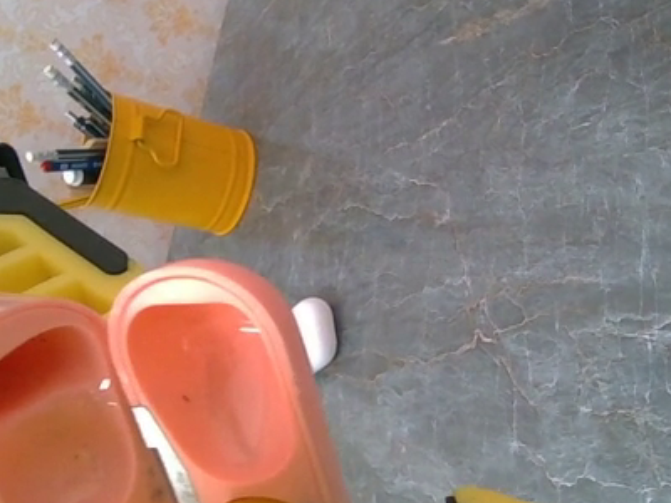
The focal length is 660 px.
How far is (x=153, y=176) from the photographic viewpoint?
494mm

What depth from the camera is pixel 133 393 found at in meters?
0.085

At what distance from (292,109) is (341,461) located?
0.264 metres

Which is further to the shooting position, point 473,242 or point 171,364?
point 473,242

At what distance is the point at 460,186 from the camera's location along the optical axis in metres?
0.332

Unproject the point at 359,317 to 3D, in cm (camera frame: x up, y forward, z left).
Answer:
(-3.9, 38.6, -1.5)

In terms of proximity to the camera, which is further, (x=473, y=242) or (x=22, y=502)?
(x=473, y=242)

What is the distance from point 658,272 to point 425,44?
203 mm

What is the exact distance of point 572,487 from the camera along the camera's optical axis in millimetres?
248

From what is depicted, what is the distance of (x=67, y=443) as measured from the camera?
85 mm

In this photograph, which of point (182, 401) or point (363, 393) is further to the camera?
point (363, 393)

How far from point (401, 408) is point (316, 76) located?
25.6 centimetres

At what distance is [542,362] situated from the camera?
27.1 cm

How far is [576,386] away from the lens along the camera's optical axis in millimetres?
255

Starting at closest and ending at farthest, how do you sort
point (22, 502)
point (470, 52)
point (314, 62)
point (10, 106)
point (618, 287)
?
point (22, 502) < point (618, 287) < point (470, 52) < point (314, 62) < point (10, 106)

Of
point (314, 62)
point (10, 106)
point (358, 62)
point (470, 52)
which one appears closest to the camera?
point (470, 52)

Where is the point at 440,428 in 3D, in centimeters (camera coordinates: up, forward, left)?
(-8.6, 31.5, -5.1)

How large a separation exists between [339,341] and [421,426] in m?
0.090

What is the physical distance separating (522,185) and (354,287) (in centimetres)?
13.3

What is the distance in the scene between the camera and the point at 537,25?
12.11 inches

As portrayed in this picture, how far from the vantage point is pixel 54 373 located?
0.086m

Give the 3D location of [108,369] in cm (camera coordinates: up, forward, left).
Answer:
(-1.5, 8.6, 2.9)

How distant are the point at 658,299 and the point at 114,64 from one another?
61.2 cm
